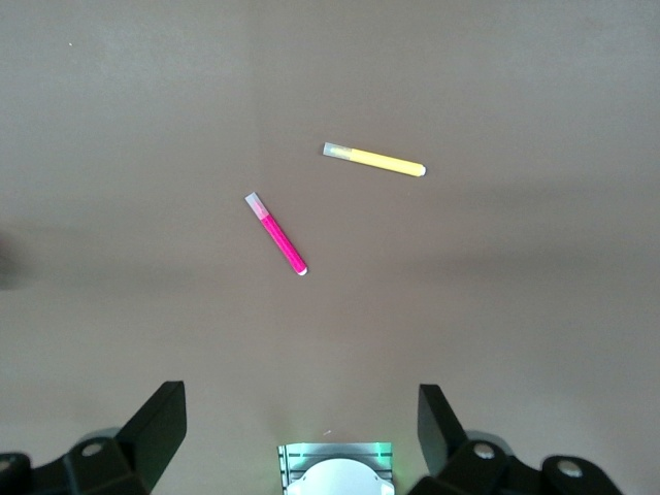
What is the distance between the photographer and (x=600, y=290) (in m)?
0.567

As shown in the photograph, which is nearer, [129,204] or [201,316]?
[129,204]

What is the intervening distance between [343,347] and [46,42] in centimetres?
55.1

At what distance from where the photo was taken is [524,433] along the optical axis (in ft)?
2.174

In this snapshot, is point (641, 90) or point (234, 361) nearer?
point (641, 90)

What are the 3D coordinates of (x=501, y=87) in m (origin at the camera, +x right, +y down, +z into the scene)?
(0.203, -0.195, 0.476)

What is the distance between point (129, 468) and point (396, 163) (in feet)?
1.499

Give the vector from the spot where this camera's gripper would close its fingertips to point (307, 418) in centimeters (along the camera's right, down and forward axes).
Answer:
(-3.0, 22.1, 49.6)

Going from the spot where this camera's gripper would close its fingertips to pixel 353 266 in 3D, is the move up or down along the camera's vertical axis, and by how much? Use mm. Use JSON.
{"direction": "up", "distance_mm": 35}

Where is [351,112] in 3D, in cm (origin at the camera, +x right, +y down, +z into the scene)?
(2.3, -16.8, 49.1)

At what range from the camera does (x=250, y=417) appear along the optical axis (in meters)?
0.662

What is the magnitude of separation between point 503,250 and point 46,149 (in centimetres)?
62.3

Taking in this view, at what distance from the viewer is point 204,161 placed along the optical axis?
516mm

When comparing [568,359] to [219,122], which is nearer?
[219,122]

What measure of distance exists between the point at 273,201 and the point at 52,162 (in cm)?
29.6

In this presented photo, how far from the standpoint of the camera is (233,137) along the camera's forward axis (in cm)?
50.5

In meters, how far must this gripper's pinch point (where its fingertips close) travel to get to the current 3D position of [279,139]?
0.398

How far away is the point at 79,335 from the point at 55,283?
9.1cm

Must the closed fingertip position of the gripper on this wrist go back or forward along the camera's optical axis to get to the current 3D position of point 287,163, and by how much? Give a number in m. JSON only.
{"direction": "forward", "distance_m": 0.351}

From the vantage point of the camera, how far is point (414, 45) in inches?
18.22

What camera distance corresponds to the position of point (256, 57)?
0.471m

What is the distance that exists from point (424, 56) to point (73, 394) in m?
0.735

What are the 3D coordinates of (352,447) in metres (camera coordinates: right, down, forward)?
(0.034, 0.340, 0.681)

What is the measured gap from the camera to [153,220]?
1.788 feet

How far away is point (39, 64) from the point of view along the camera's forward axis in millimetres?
479
